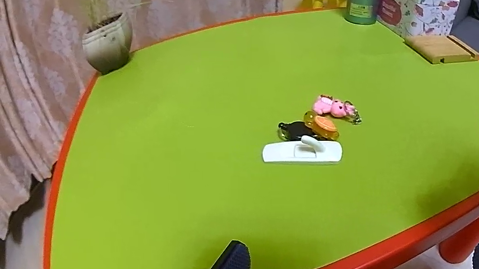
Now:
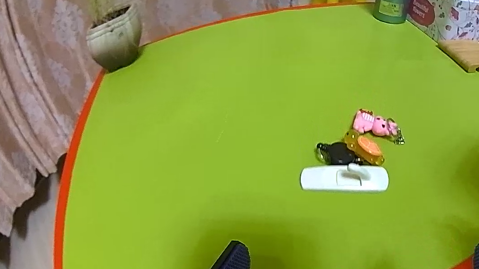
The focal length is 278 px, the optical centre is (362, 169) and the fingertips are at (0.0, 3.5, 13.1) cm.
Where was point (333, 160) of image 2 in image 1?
[293, 137]
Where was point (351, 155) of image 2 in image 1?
[309, 132]
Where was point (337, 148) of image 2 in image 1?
[296, 127]
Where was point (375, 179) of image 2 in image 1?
[329, 152]
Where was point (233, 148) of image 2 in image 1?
[207, 132]
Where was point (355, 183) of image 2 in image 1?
[311, 155]
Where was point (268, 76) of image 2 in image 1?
[242, 72]
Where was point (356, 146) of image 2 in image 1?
[314, 123]
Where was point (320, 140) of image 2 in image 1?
[281, 120]
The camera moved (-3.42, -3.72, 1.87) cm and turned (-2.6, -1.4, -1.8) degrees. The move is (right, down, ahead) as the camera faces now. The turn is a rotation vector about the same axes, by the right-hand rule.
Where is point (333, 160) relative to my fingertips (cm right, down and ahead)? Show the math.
Match in image 1: (293, 137)
Lens distortion: small
Corrected for the turn = (293, 137) rotated by (2.6, 1.4, 1.8) degrees = (301, 122)
Parallax in y = 122 - 160 = -38 px
Pixels from centre = 122 - 169 = -47 px
Depth = (focal length * move down - pixels from centre * move ahead) / parallax = (278 * (-3.72) - (-47) * 1.87) / (-38) = (-1034.16 - (-87.89)) / (-38) = -946.27 / (-38) = 24.9 cm
Right of the camera = (x - centre x) * depth / focal length = (333 - 362) * 24.9 / 278 = -2.6 cm
Down from the camera = (y - centre y) * depth / focal length = (160 - 169) * 24.9 / 278 = -0.8 cm
Offset = (right, down, depth) - fingertips = (-2.6, -0.8, 24.9) - (0.0, 3.5, 13.1) = (-2.6, -4.3, 11.8) cm
Would closing now pinch that exact spot? no
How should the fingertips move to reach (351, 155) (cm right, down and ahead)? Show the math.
Match in image 1: (309, 132)
Lens distortion: small
Corrected for the turn = (309, 132) rotated by (2.6, 1.4, 1.8) degrees = (317, 118)
Parallax in y = 118 - 155 = -37 px
Pixels from centre = 118 - 169 = -51 px
Depth = (focal length * move down - pixels from centre * move ahead) / parallax = (278 * (-3.72) - (-51) * 1.87) / (-37) = (-1034.16 - (-95.37)) / (-37) = -938.79 / (-37) = 25.4 cm
Right of the camera = (x - centre x) * depth / focal length = (351 - 362) * 25.4 / 278 = -1.0 cm
Down from the camera = (y - centre y) * depth / focal length = (155 - 169) * 25.4 / 278 = -1.3 cm
Offset = (right, down, depth) - fingertips = (-1.0, -1.3, 25.4) - (0.0, 3.5, 13.1) = (-1.0, -4.8, 12.3) cm
Would closing now pinch that exact spot? no
